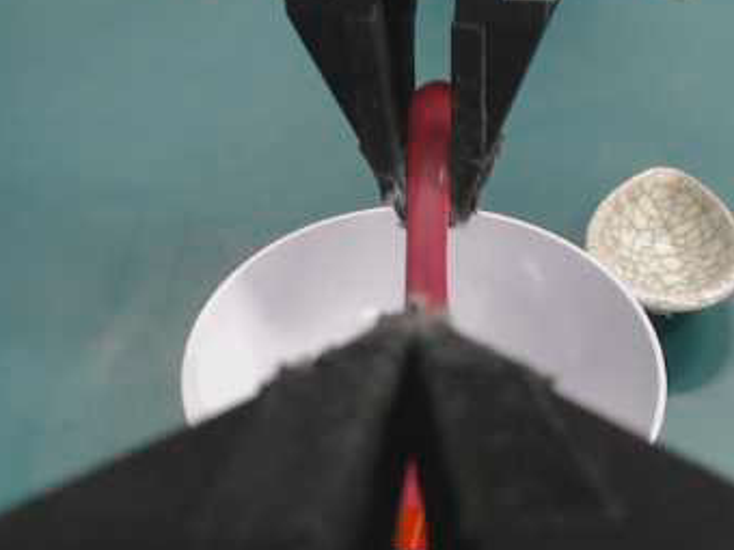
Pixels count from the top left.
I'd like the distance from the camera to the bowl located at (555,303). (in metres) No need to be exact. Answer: 0.45 m
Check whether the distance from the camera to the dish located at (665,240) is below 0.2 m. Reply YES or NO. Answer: NO
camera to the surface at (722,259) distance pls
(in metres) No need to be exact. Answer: 0.49 m
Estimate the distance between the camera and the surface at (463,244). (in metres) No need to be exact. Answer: 0.47 m
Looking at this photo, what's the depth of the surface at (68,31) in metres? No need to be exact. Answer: 0.64 m
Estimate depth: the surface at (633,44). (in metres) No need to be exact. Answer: 0.63 m
